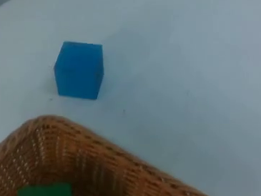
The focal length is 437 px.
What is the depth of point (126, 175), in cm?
41.3
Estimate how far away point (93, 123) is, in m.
0.53
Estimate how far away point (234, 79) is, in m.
0.55
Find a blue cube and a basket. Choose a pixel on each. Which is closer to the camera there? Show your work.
Blue cube: pixel (78, 68), depth: about 51.6 cm
Basket: pixel (153, 170), depth: about 40.0 cm
Comparison: 40.0 < 51.6
Closer to the camera: basket
